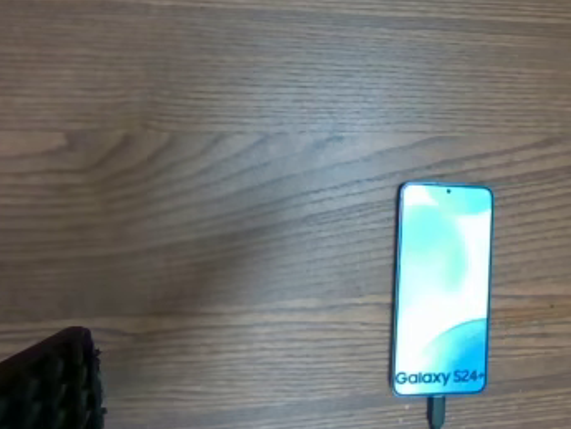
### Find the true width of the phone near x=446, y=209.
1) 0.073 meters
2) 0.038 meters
1

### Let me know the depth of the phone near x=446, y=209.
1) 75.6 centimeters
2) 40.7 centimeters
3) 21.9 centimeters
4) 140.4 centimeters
2

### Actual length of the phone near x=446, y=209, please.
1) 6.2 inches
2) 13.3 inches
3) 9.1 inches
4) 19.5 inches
1

